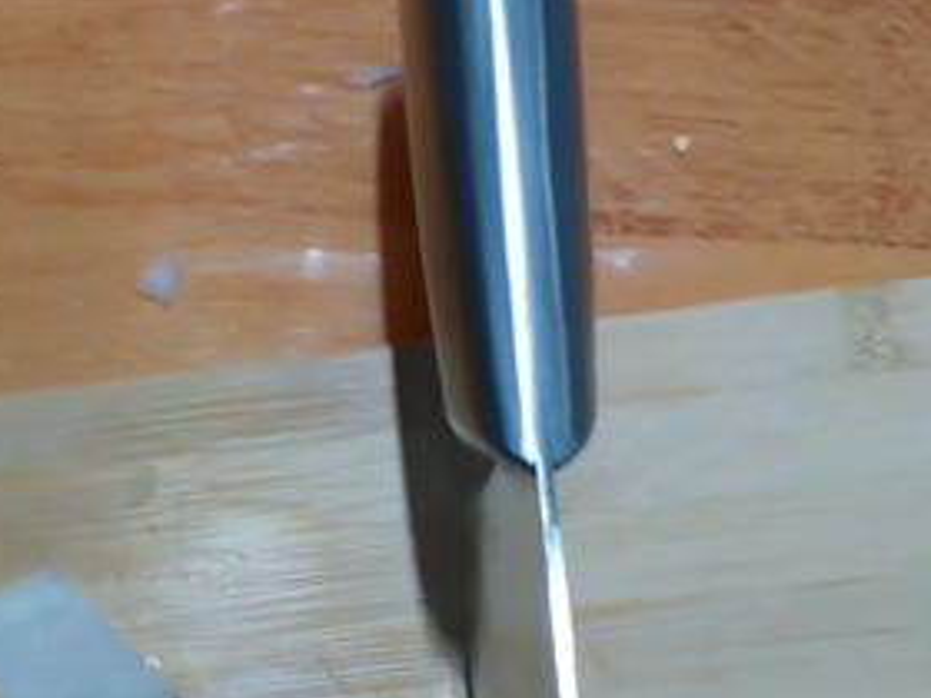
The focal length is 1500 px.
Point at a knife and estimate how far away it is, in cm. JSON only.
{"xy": [527, 373], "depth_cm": 17.6}
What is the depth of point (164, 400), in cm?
28.2
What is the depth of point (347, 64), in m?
0.316
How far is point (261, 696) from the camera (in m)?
0.269
